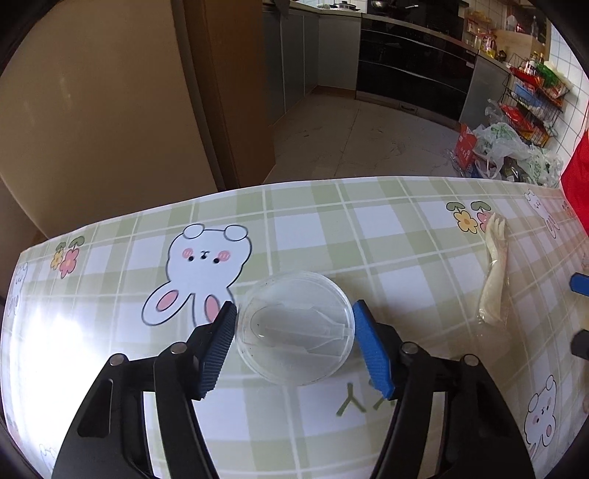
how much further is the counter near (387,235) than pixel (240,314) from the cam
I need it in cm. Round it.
3 cm
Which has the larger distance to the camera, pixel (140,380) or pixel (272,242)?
pixel (272,242)
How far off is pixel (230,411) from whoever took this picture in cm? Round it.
10 cm
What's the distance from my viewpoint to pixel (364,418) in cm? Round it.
9 cm
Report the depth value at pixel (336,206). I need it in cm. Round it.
18 cm
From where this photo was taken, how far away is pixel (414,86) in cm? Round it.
126 cm
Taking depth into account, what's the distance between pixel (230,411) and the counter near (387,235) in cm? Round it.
16 cm
